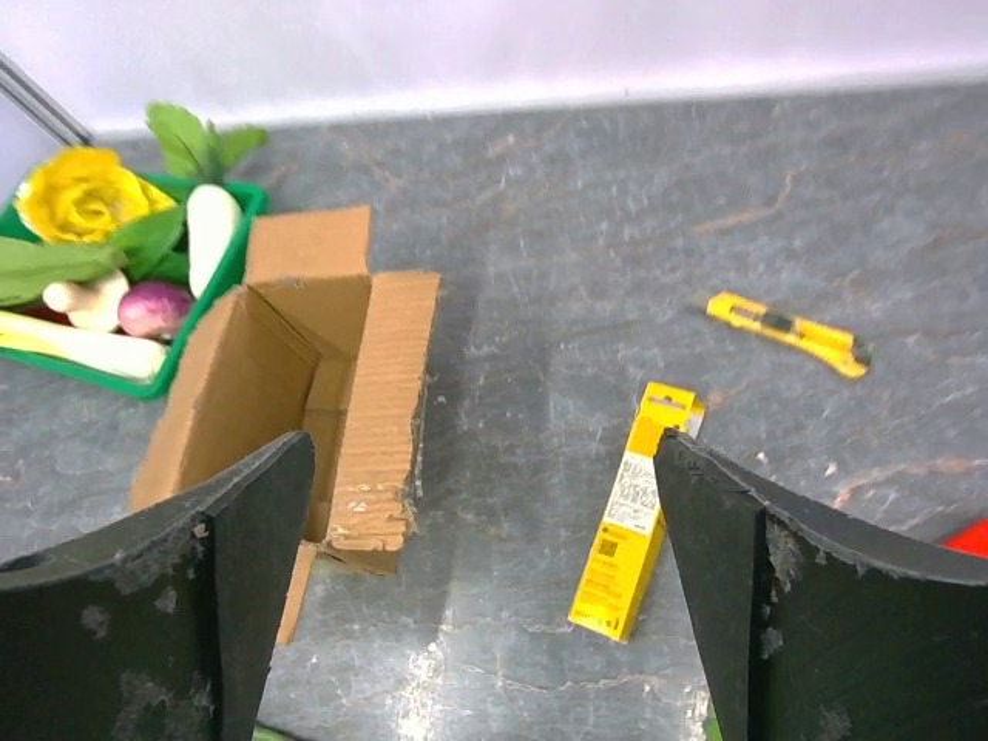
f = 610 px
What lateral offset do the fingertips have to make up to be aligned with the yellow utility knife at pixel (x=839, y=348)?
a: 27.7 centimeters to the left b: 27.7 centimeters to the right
b: 27.7 centimeters to the right

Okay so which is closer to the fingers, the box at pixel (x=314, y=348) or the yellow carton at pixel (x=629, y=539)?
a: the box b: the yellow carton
b: the yellow carton

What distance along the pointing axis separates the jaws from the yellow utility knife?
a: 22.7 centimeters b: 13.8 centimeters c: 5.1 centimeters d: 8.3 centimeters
a: 22.7 centimeters

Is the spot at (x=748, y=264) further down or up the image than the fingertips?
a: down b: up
b: up

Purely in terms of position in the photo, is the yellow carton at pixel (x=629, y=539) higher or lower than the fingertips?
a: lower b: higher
a: lower

